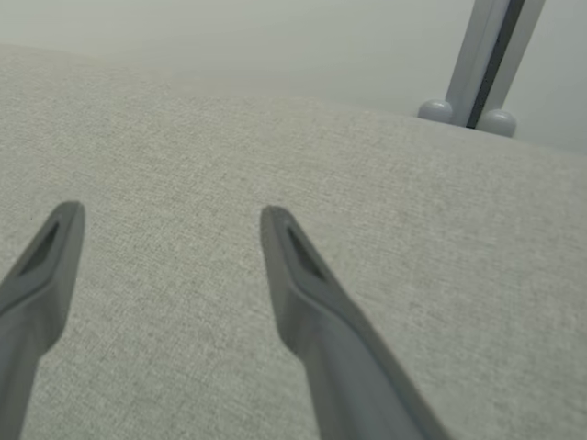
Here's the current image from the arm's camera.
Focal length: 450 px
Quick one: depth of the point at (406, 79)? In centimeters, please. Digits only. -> 62.2
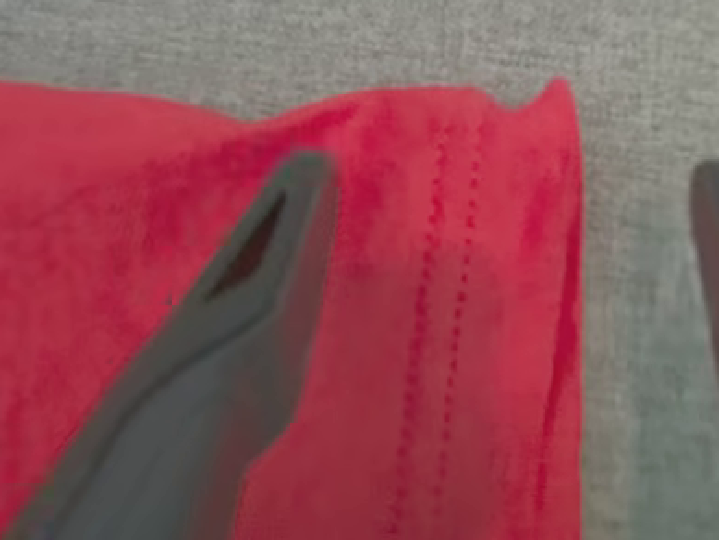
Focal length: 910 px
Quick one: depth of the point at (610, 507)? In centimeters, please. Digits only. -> 11.6
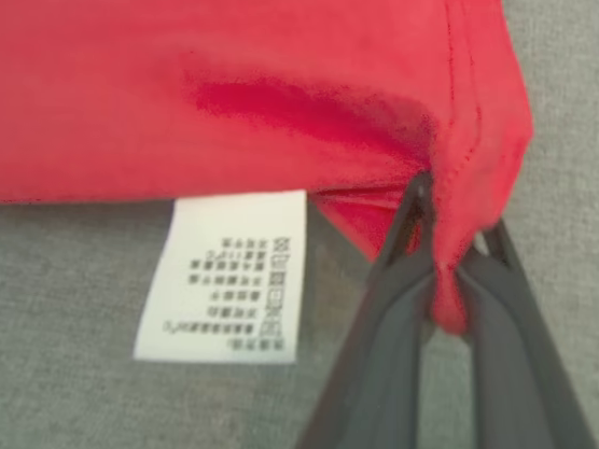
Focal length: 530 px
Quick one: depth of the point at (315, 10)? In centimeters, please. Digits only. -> 15.2
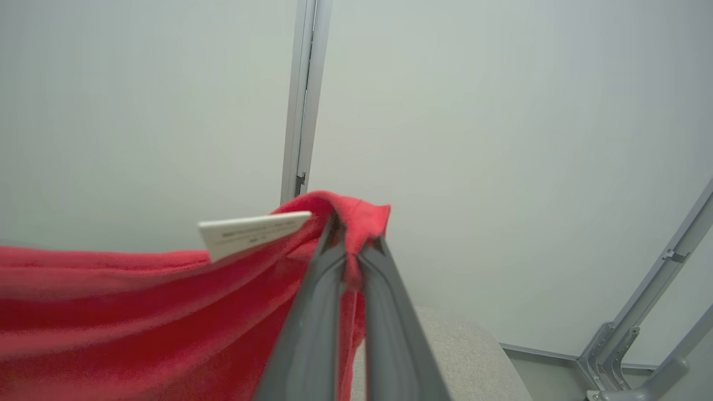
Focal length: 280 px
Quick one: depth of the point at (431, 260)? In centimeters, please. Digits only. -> 75.4
